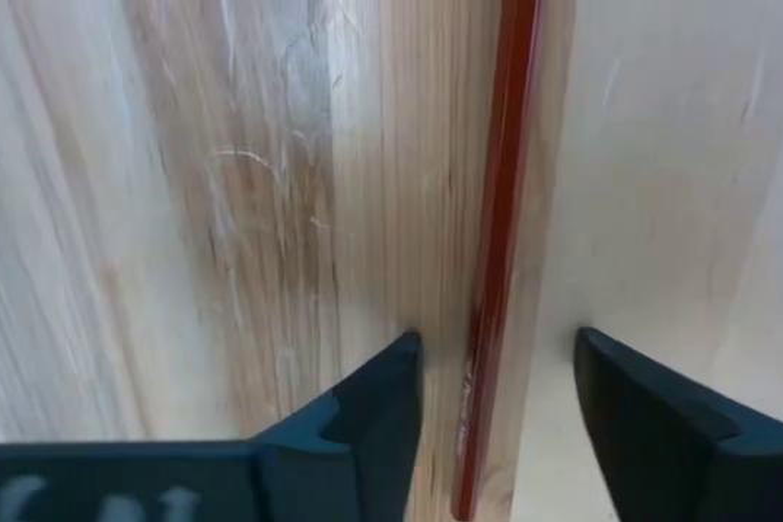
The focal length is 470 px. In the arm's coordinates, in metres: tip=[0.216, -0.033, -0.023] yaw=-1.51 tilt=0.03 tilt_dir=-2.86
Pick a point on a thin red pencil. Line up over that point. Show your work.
Thin red pencil: pixel (490, 292)
Where the gripper would land: (497, 350)
Error right in the image: about -0.002 m
Error up in the image: about 0.017 m
Image right, in the arm's axes = (cos(yaw), sin(yaw)) = (cos(-1.51), sin(-1.51)) = (0.061, -0.998)
Image up, in the arm's axes = (-sin(yaw), cos(yaw)) = (0.998, 0.061)
Move = error right * image right + error up * image up = -0.002 * (0.061, -0.998) + 0.017 * (0.998, 0.061) = (0.017, 0.003) m
Goal = tip + move = (0.216, -0.033) + (0.017, 0.003) = (0.233, -0.030) m
Distance to move = sqrt(0.017^2 + 0.003^2) = 0.017 m
Lined up to begin with (within 0.02 m)? 0.017 < 0.02, so yes
